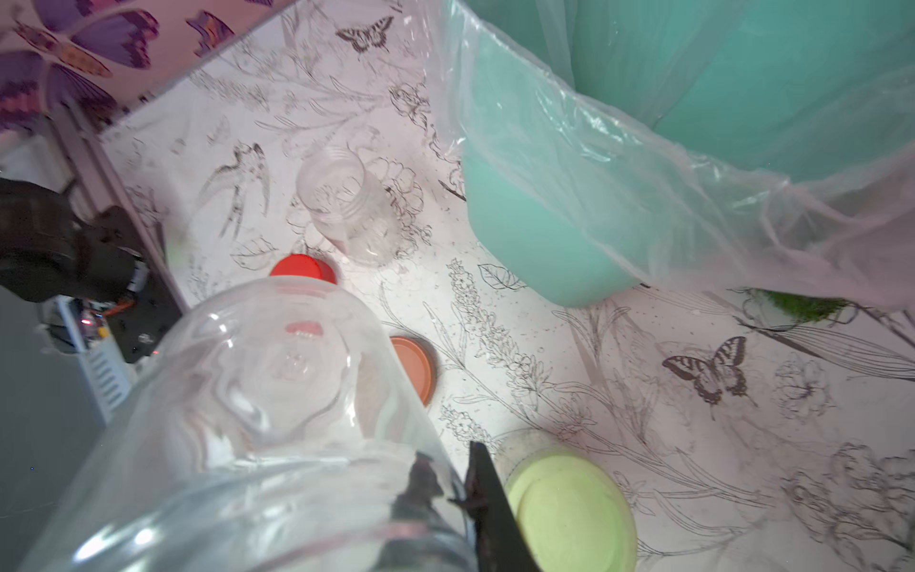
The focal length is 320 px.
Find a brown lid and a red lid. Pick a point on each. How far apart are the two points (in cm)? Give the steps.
Brown lid: pixel (417, 364), depth ≈ 33.8 cm
Red lid: pixel (297, 265), depth ≈ 36.5 cm
Difference in the image plane ≈ 17.1 cm
Depth difference = 36.5 − 33.8 = 2.7 cm
Distance = √(difference in the image plane² + depth difference²) = √(17.1² + 2.7²) = 17.3 cm
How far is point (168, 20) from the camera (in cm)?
49.8
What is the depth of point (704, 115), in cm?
28.0
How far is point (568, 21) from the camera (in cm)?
25.7
